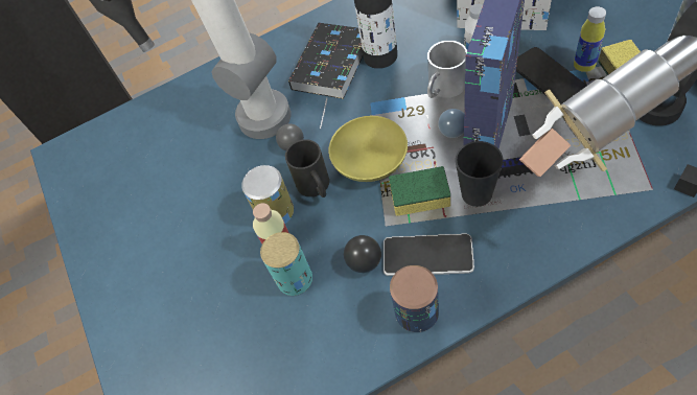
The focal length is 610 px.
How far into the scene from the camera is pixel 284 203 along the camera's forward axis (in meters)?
1.129

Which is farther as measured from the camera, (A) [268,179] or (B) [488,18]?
(A) [268,179]

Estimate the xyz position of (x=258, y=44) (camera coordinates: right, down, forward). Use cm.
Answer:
(-17.1, -29.1, 116.8)

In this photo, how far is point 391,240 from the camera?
111.1cm

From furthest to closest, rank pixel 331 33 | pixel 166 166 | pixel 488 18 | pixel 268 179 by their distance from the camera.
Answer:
pixel 331 33 > pixel 166 166 > pixel 268 179 > pixel 488 18

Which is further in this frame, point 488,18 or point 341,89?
point 341,89

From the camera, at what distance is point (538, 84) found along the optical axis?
1255 millimetres

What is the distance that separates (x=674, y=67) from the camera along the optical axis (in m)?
0.802

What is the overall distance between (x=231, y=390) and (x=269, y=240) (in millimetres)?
258

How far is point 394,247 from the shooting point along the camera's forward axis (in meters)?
1.103

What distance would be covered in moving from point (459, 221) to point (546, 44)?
1.546 ft

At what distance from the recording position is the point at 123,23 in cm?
124.2

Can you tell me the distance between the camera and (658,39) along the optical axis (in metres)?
1.284

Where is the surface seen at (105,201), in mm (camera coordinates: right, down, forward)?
(-509, 8, 1267)

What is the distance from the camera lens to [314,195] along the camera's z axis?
1.194 metres

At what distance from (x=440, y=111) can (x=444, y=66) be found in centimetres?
11.1

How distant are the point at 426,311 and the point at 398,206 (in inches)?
9.15
